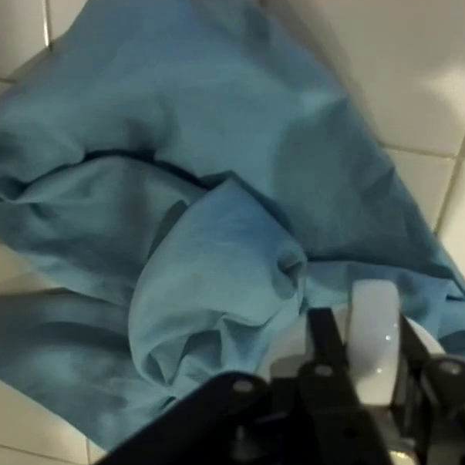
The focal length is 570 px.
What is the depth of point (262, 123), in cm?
27.5
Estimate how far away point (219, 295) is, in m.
0.285
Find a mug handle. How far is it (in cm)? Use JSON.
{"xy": [374, 341], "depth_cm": 14.3}
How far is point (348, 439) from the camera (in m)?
0.095
